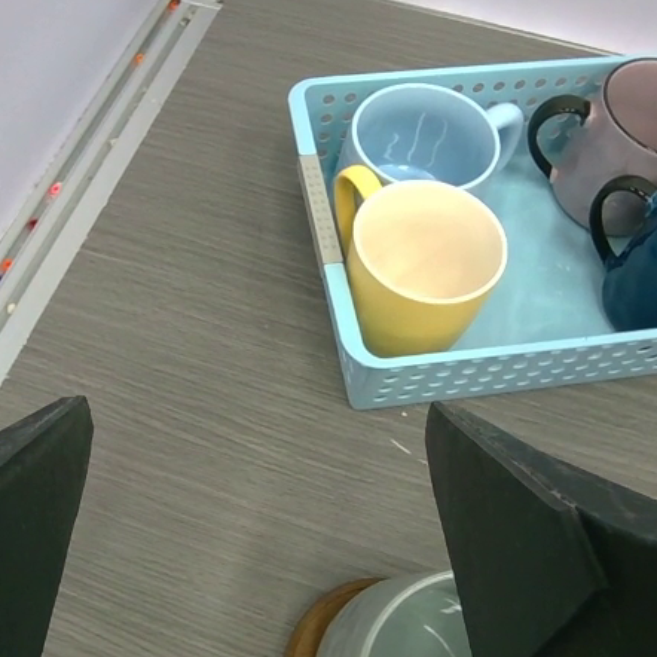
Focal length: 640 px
Should the TCP slide left or right to align with the blue basket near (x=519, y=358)?

right

Is the gripper going to be short of the mug near (x=422, y=238) even after moving 20in in the direction it points?

no

the depth at the blue basket (inches)?

13.3in

What's the horizontal offset of the mug near (x=422, y=238) from the tool tip in this view (inches)?

right 3.4in

